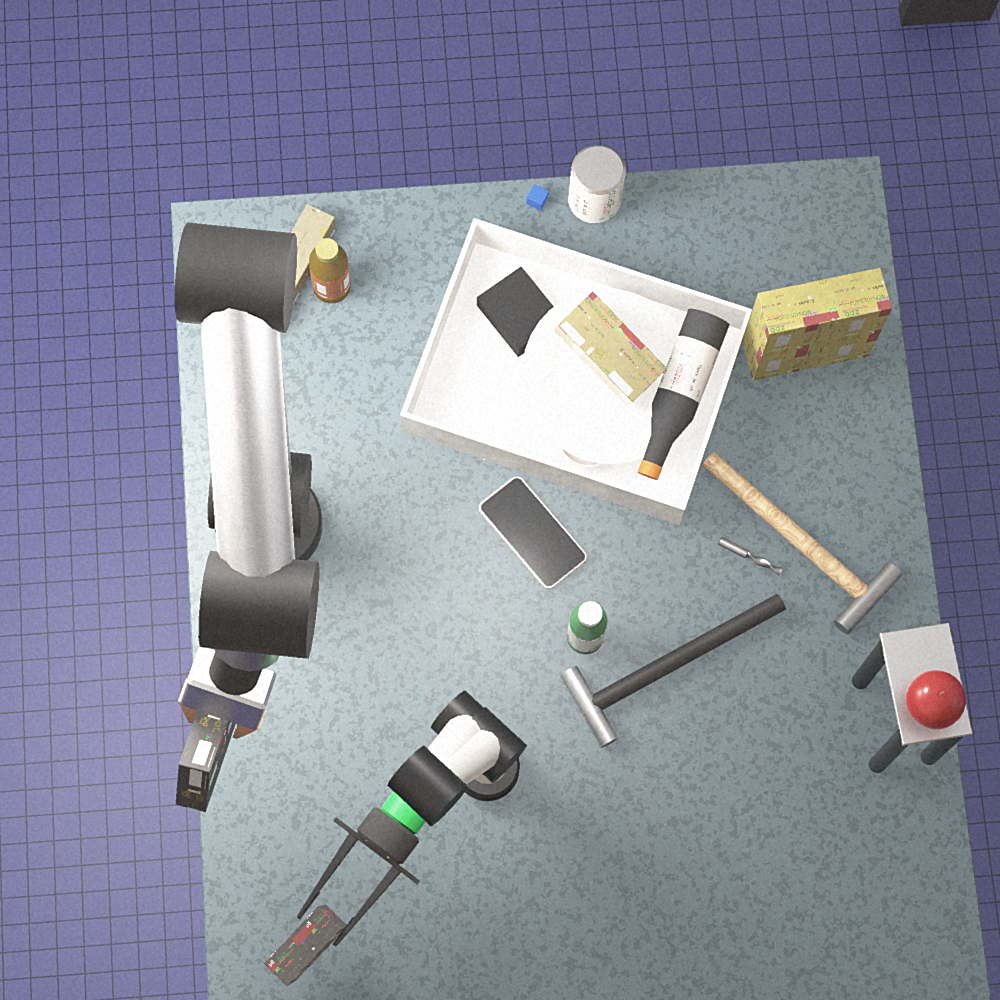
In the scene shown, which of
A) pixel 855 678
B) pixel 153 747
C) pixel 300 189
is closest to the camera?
pixel 855 678

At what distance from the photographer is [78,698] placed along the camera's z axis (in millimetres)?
4102

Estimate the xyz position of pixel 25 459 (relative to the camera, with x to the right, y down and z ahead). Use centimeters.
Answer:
(-80.8, -6.9, 421.4)

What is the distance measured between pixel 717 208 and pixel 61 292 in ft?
4.412

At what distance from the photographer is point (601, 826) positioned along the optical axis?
324.0cm

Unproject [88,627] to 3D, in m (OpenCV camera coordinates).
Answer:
(-0.688, 0.213, 4.136)

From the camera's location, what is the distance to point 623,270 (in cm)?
337.6

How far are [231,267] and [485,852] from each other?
94.5 centimetres

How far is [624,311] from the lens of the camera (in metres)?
3.361

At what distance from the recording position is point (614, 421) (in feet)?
10.992

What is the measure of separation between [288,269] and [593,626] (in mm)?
743

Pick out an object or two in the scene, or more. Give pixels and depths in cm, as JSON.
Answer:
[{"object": "phone", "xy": [532, 532], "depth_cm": 334.0}]

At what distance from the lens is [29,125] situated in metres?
4.385

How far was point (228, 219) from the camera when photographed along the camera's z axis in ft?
11.372

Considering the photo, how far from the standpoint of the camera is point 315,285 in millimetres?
3391

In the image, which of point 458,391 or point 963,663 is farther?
point 963,663

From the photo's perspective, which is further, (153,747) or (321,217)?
(153,747)

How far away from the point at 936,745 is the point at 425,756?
2.319 feet
